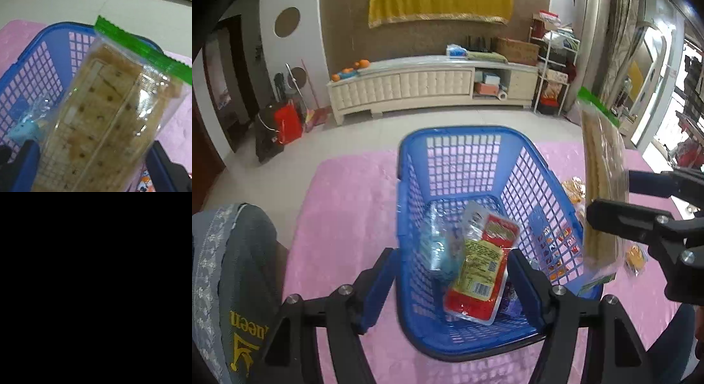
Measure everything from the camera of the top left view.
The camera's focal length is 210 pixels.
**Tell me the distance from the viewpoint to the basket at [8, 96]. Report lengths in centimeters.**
Its depth is about 25 cm.

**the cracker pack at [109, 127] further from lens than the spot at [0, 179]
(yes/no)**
yes

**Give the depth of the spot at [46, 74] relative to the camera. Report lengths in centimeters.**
Depth: 31 cm.

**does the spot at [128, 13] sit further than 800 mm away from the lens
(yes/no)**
yes

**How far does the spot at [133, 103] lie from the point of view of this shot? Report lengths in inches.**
Estimated at 4 in.

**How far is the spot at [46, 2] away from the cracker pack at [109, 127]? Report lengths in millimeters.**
Close to 1456 mm.

